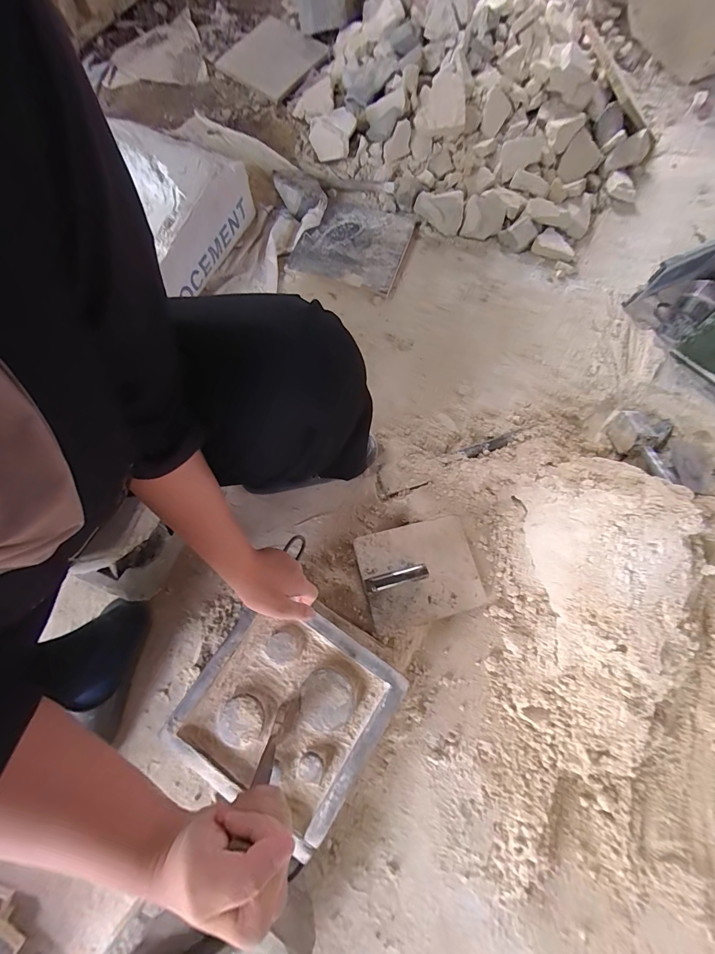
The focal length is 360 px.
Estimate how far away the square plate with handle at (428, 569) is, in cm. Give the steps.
Edges: (365, 590), (472, 554)
True size: about 19.3 cm
Apparent size = sqrt((472 - 365)^2 + (590 - 554)^2) = 113 px
Depth = focal length * true size / apparent size = 360 * 19.3 / 113 = 61.5 cm
